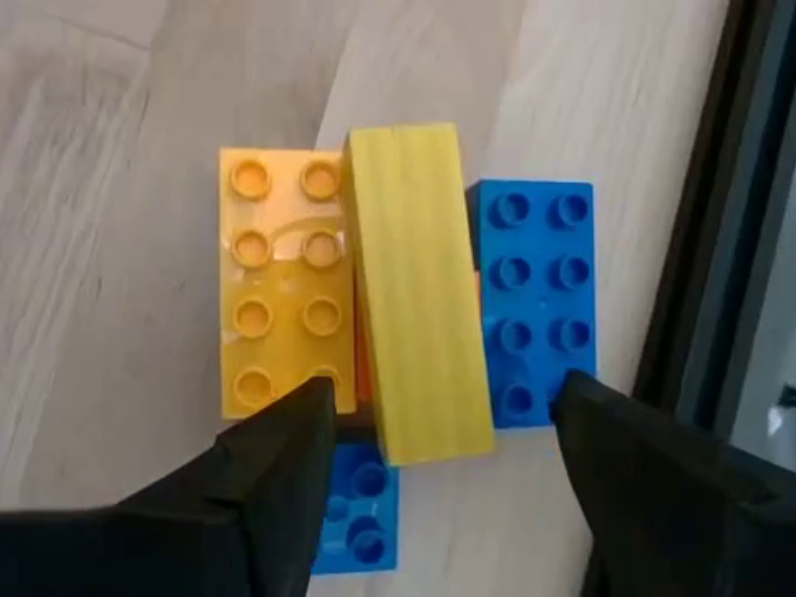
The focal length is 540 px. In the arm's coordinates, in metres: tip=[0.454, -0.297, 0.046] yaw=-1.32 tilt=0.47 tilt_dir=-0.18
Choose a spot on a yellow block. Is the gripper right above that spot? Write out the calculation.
Yellow block: pixel (422, 289)
Going straight down, the gripper lands at: (437, 390)
Gap right in the image ≈ -0.004 m
Gap up in the image ≈ 0.022 m
Image right, in the arm's axes = (cos(yaw), sin(yaw)) = (cos(-1.32), sin(-1.32)) = (0.248, -0.969)
Image up, in the arm's axes = (-sin(yaw), cos(yaw)) = (0.969, 0.248)
Move = gap right * image right + gap up * image up = -0.004 * (0.248, -0.969) + 0.022 * (0.969, 0.248) = (0.020, 0.009) m
Target = tip + move = (0.454, -0.297) + (0.020, 0.009) = (0.474, -0.288) m
Length of the move = sqrt(0.020^2 + 0.009^2) = 0.022 m
Lined up (within 0.02 m)? 0.022 >= 0.02, so no
